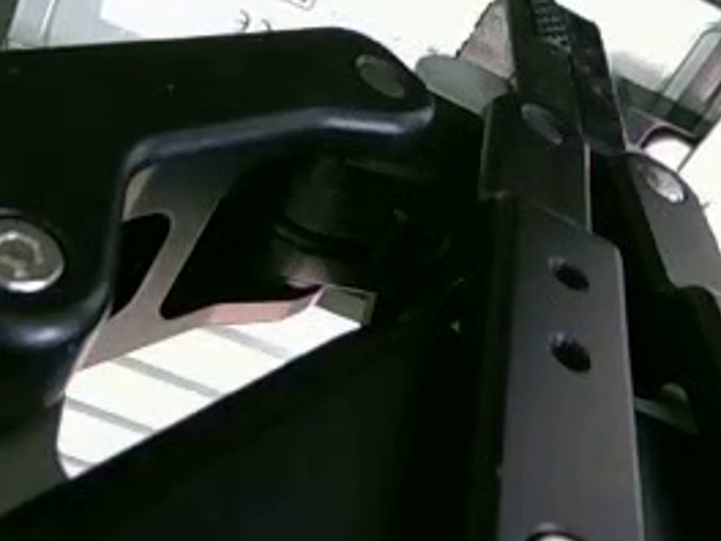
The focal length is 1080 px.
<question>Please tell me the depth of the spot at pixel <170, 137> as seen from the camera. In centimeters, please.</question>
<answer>The range from the camera to the spot at pixel <170, 137> is 9.2 centimeters.</answer>
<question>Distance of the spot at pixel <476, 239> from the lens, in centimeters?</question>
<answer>The camera is separated from the spot at pixel <476, 239> by 10.0 centimeters.</answer>
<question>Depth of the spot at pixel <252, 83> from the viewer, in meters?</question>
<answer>Looking through the camera, the spot at pixel <252, 83> is about 0.102 meters away.</answer>
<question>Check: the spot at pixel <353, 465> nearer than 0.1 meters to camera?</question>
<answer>yes</answer>
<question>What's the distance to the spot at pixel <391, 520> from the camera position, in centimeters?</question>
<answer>Along the camera's viewing axis, the spot at pixel <391, 520> is 7.3 centimeters out.</answer>
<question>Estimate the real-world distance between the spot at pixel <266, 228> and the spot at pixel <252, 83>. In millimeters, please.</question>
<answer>Taking depth into account, the spot at pixel <266, 228> and the spot at pixel <252, 83> are 16 millimeters apart.</answer>
